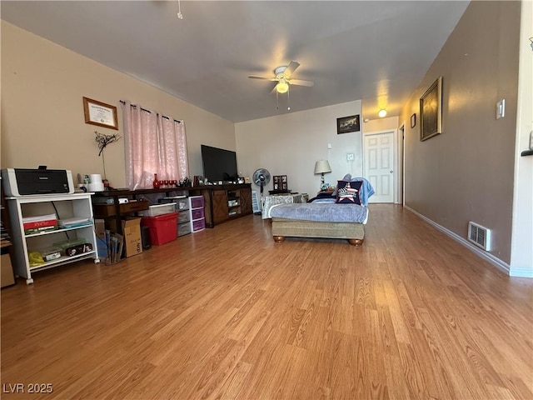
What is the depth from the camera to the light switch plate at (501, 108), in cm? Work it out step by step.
Edge pixels: (500, 99), (500, 118)
Real span across the view ~ 15.2 cm
Apparent span = 118 - 99 = 19 px
Focal length ~ 210 px
Depth = focal length * real span / apparent span = 210 * 15.2 / 19 = 168.0 cm
